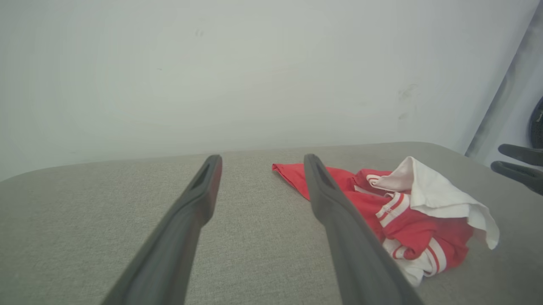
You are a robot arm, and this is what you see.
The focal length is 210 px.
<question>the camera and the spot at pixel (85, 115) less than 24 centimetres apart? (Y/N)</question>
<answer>N.</answer>
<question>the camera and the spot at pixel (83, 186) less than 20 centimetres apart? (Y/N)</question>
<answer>N.</answer>
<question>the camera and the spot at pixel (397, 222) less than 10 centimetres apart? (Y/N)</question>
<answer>N.</answer>
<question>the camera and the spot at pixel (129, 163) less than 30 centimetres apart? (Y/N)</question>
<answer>N.</answer>
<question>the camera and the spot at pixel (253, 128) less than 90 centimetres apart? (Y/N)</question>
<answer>Y.</answer>
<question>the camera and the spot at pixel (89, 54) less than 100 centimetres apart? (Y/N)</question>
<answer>Y.</answer>
